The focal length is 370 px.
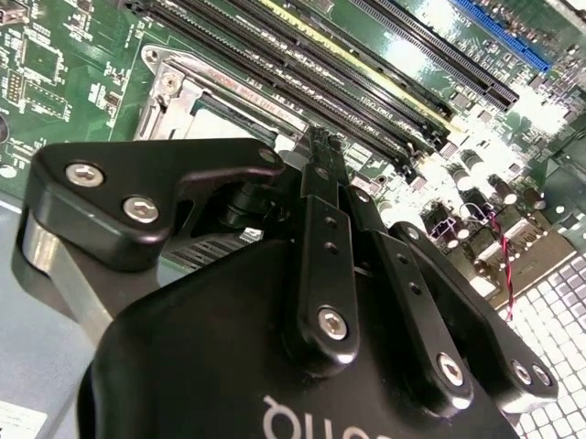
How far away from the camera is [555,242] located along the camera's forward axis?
0.594 feet

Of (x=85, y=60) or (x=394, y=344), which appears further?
(x=85, y=60)

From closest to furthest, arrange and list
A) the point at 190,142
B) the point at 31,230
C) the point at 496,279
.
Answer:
the point at 31,230 < the point at 190,142 < the point at 496,279

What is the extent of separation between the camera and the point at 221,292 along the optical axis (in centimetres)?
7.2

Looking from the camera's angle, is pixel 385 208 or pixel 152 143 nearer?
pixel 152 143

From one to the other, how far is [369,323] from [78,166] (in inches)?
2.85

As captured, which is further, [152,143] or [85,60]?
[85,60]

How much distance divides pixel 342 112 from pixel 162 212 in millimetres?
120

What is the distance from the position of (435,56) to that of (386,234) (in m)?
0.091

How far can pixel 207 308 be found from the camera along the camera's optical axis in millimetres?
67

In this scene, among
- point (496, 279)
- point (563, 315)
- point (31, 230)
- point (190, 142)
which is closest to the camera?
point (31, 230)

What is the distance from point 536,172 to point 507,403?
0.144 metres

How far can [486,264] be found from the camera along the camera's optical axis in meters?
0.202

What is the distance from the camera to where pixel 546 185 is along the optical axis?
190 mm

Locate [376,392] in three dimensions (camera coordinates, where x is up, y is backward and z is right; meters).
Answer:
(-0.033, -0.069, 0.016)

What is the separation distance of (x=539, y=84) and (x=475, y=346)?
0.132 m

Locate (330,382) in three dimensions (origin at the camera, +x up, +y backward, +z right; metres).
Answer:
(-0.030, -0.066, 0.007)

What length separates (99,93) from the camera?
0.177 m

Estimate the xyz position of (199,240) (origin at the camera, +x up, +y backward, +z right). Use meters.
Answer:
(-0.007, -0.109, -0.028)

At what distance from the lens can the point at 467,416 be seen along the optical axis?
75 millimetres

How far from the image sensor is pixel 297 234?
0.309 feet

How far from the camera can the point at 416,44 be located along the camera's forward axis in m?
0.153

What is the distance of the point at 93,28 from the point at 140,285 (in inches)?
5.66
